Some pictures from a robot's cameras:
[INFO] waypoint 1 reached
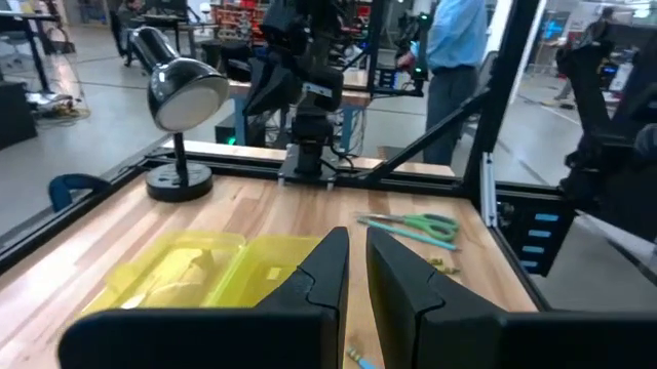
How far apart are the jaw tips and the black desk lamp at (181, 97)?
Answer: 0.449 m
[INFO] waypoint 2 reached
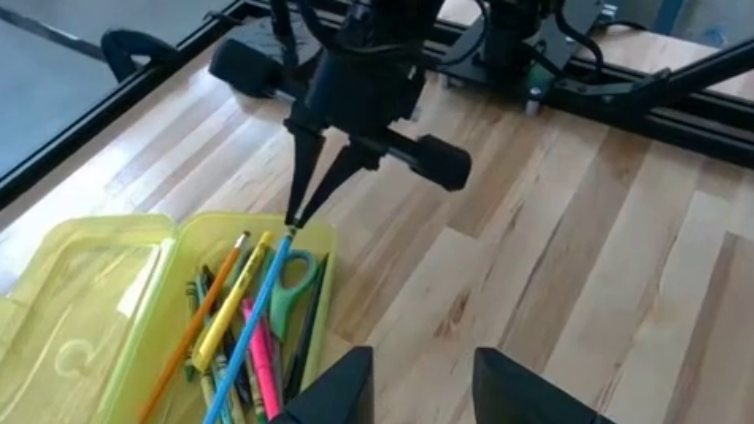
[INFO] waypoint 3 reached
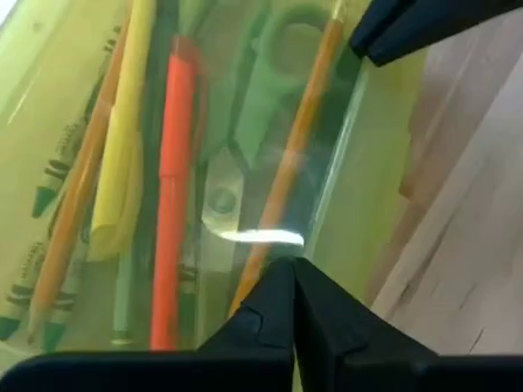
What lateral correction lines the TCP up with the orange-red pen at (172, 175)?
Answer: left 0.046 m
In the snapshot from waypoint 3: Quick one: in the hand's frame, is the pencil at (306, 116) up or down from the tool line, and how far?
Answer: up 0.039 m
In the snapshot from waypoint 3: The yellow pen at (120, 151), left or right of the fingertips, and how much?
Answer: left 0.065 m
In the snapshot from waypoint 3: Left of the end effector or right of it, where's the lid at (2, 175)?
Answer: left
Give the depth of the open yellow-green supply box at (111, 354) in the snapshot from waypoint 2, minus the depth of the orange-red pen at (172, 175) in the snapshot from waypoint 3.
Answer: 0.275 m
